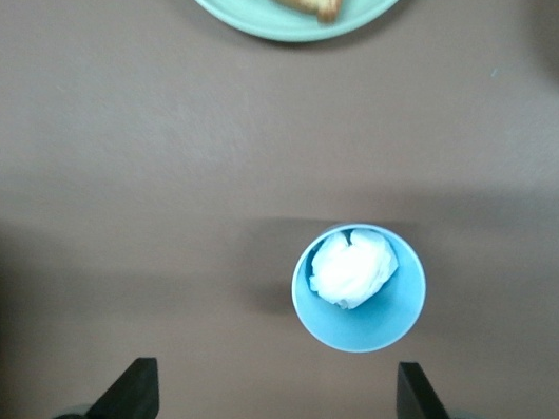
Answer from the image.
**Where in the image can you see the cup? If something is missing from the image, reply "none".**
(385, 315)

